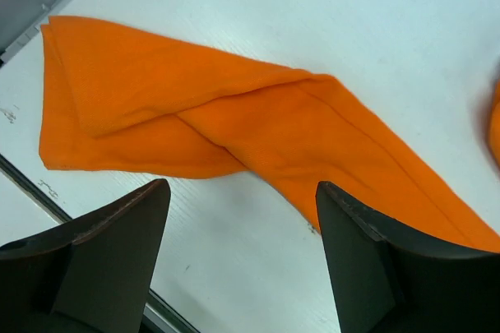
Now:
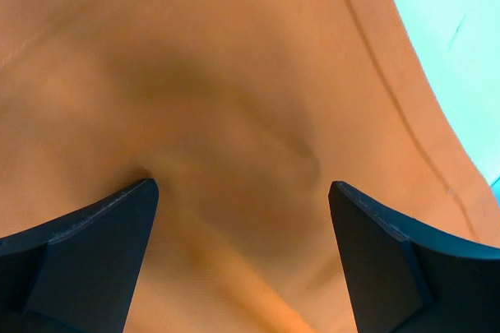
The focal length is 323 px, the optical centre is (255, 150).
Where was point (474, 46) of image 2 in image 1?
out of view
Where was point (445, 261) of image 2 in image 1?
on the gripper
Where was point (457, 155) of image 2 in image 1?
out of view
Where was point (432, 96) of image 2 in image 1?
out of view
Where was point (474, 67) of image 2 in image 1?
out of view
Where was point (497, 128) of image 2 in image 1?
out of view
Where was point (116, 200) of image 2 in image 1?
on the gripper
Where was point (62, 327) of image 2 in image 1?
on the gripper
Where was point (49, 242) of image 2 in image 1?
on the gripper
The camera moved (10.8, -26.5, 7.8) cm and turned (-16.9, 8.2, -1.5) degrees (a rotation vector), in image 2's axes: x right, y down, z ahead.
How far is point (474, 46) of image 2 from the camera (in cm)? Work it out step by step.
Same point in image 1: out of view, so can't triangulate
Depth by eye ≈ 17.4 cm
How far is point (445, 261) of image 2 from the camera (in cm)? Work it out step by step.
Same point in image 1: it moves with the camera, so can't triangulate
Depth by eye ≈ 6.1 cm
